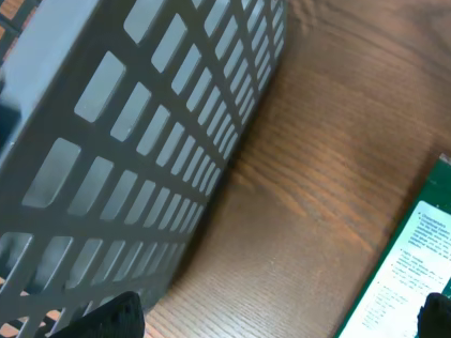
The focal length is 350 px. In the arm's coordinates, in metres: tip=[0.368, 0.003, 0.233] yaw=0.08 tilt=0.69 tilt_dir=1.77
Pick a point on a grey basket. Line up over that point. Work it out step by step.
Grey basket: at (138, 72)
Going straight down, the gripper lands at: (300, 283)
Gap right in the image ≈ -0.066 m
Gap up in the image ≈ 0.098 m
Image right, in the arm's axes = (cos(yaw), sin(yaw)) = (cos(0.08), sin(0.08)) = (0.997, 0.080)
Image up, in the arm's axes = (-sin(yaw), cos(yaw)) = (-0.080, 0.997)
Move = gap right × image right + gap up × image up = -0.066 × (0.997, 0.080) + 0.098 × (-0.080, 0.997) = (-0.074, 0.092) m
Target = tip + move = (0.368, 0.003) + (-0.074, 0.092) = (0.294, 0.095) m
Length of the move = √((-0.074)² + 0.092²) = 0.118 m
Lined up before the move (within 0.02 m)? 0.118 ≥ 0.02, so no
